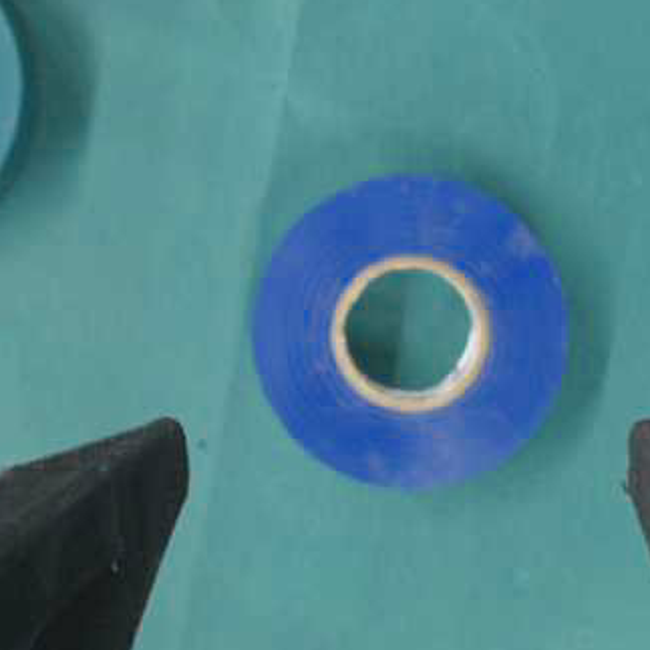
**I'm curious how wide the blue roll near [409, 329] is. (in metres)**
About 0.071 metres

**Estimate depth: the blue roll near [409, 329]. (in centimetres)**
About 31.2 centimetres

